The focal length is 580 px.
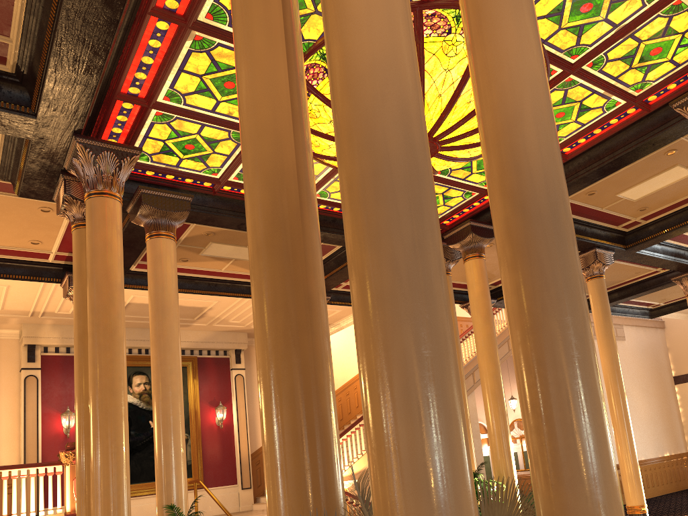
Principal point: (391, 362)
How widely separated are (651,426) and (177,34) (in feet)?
68.2

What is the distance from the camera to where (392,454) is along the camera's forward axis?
6.10ft

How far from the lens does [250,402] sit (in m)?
16.5

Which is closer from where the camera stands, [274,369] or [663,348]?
[274,369]

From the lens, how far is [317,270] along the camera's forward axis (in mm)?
2736

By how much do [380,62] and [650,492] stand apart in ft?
70.5

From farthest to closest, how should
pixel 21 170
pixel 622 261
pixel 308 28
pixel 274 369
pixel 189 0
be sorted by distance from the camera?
pixel 622 261 > pixel 21 170 > pixel 308 28 > pixel 189 0 > pixel 274 369

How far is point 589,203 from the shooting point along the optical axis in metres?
10.0

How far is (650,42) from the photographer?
6105 mm

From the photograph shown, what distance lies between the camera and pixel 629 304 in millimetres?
18014

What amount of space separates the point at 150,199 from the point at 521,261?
6.03m

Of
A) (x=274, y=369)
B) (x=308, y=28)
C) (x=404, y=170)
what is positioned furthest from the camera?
(x=308, y=28)

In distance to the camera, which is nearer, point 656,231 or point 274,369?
point 274,369

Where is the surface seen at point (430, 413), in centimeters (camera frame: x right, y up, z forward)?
(13, -16, 186)

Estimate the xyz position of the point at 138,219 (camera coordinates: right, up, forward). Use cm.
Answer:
(-318, 179, 733)

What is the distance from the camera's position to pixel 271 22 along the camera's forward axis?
2874mm

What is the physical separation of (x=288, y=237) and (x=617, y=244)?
1036 centimetres

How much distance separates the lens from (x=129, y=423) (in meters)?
14.2

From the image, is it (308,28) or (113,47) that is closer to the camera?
(113,47)

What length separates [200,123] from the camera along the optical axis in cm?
651

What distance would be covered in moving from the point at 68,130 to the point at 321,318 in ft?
15.9

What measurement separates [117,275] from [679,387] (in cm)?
2233

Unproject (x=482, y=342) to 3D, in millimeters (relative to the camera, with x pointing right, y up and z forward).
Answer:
(1467, 314, 9270)
